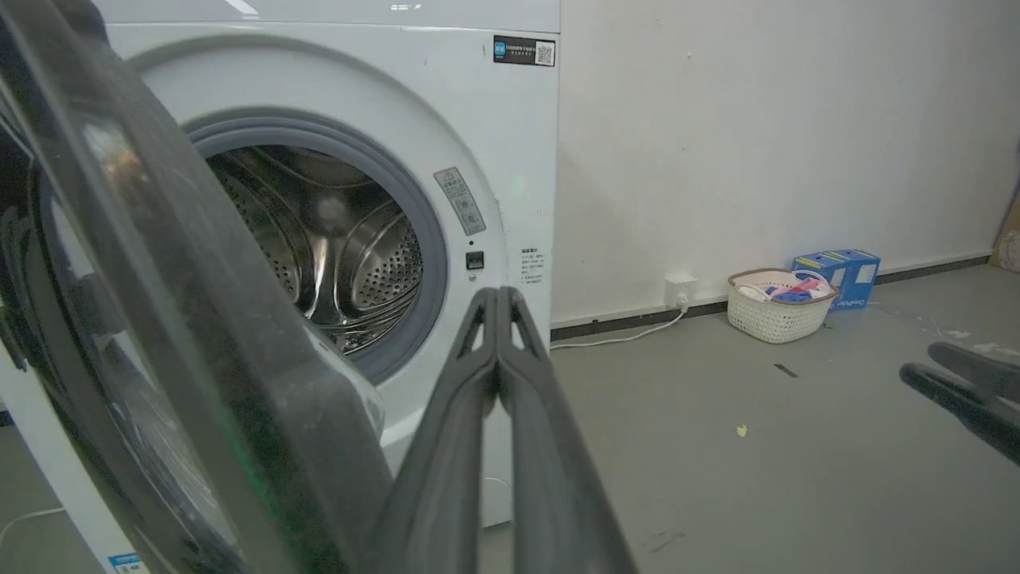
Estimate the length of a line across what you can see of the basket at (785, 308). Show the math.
Real span ≈ 29.9 cm
Edge pixels: (730, 289), (822, 322)
Span in pixels = sqrt((822 - 730)^2 + (322 - 289)^2) = 98 px
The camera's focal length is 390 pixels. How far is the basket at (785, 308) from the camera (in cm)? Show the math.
Distance from the camera = focal length * real span / span in pixels = 390 * 29.9 / 98 = 119.0 cm
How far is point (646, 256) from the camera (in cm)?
118.8
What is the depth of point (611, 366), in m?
1.087
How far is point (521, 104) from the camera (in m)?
0.408
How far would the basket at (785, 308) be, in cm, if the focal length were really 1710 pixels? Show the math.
Distance from the camera = focal length * real span / span in pixels = 1710 * 29.9 / 98 = 521.7 cm
